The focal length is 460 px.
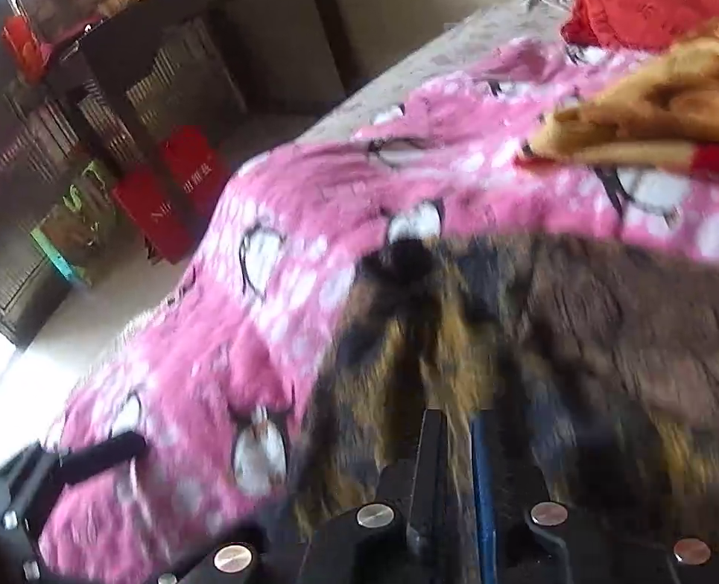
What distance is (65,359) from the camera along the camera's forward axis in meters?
1.420

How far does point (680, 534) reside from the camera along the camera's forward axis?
0.092 m

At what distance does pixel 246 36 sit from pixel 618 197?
6.665ft

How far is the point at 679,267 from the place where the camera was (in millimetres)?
130

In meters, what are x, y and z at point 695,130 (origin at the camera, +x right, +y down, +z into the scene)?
(0.142, -0.074, 0.152)

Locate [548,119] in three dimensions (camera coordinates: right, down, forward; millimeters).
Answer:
(85, -82, 192)

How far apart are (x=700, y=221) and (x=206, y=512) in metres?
0.260

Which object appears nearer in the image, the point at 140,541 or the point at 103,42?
the point at 140,541

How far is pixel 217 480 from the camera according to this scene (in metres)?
0.204

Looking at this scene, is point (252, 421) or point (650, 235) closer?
point (650, 235)

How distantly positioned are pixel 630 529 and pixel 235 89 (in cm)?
236.4

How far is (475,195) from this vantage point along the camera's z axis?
22.8cm

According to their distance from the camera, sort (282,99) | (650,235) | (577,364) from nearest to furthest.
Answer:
(577,364) < (650,235) < (282,99)

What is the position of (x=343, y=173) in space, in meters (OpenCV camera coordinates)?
(-0.012, -0.077, 0.294)

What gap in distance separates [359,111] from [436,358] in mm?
416

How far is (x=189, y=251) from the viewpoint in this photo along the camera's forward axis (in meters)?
1.433

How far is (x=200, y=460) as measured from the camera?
212 mm

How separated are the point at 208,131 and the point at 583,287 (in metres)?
2.201

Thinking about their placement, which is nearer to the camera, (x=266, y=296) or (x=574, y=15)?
(x=266, y=296)

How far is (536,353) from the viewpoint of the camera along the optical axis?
145 mm

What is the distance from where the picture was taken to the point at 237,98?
83.27 inches

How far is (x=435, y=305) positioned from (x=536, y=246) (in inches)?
1.72

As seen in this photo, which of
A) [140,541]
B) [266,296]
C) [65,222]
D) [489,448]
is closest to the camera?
[489,448]
